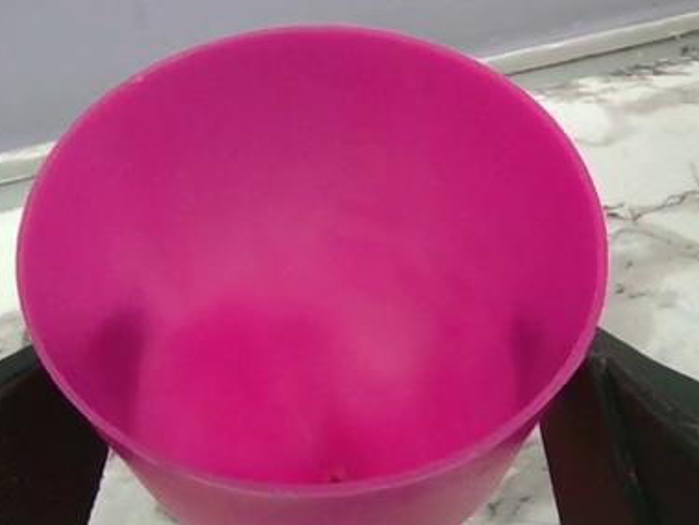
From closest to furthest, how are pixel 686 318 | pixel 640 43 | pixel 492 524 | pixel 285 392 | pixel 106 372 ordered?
pixel 106 372
pixel 285 392
pixel 492 524
pixel 686 318
pixel 640 43

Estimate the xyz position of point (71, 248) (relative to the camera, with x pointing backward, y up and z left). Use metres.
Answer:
(-0.113, 0.002, 0.043)

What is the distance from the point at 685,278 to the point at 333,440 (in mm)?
185

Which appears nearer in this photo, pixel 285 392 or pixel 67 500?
pixel 67 500

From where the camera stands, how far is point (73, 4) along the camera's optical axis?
0.31 meters

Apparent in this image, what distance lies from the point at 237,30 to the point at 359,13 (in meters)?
0.06

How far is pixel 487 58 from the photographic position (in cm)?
39.5

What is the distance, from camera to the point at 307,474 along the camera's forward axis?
0.18 meters

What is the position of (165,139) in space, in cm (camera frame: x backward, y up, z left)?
(-12.8, 2.2, 3.2)

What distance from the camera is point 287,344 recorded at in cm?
16.9

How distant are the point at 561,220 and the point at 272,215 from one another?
61 mm

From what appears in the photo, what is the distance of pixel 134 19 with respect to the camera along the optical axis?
1.048ft

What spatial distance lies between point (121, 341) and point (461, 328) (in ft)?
0.23

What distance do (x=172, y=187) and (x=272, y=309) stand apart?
0.137ft

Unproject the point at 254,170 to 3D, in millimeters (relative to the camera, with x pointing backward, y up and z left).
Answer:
(-142, 18, 19)

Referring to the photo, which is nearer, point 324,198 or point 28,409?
point 28,409

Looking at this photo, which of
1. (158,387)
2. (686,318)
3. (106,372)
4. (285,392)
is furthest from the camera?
(686,318)

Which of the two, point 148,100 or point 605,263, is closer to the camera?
point 605,263

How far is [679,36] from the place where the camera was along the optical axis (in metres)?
0.39

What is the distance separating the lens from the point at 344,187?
0.15 m

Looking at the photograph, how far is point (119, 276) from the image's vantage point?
12.7 cm

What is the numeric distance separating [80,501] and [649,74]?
0.35m

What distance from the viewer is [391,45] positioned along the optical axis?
0.410ft
